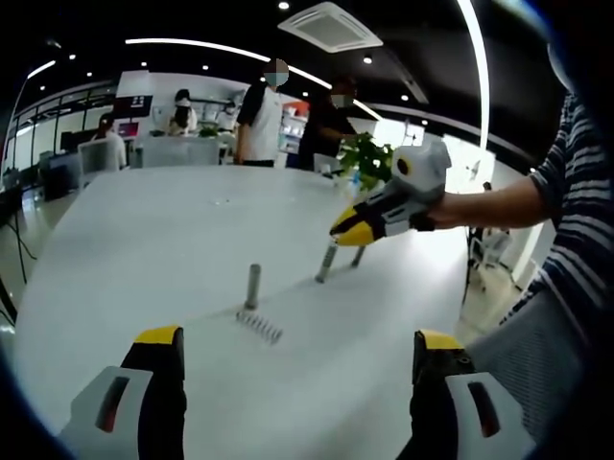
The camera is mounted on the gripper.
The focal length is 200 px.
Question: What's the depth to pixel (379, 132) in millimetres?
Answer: Approximately 4864 millimetres

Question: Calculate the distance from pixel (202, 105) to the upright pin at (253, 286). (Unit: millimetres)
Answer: Approximately 4968 millimetres

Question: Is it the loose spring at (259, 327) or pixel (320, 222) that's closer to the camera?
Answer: The loose spring at (259, 327)

